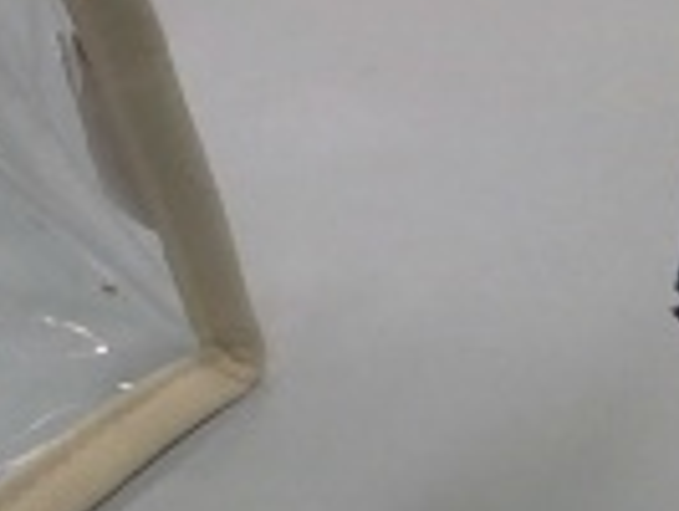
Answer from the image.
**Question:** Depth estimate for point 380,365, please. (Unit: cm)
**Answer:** That's 18.9 centimetres.

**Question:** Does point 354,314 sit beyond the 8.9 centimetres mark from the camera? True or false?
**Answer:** True.

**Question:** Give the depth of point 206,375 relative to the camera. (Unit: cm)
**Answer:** Maybe 18.4 centimetres.

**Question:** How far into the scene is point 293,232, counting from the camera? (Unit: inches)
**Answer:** It's 8.4 inches away.

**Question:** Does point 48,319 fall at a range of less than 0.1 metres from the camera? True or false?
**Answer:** False.

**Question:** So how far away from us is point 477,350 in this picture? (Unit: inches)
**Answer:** Roughly 7.5 inches from the viewpoint.

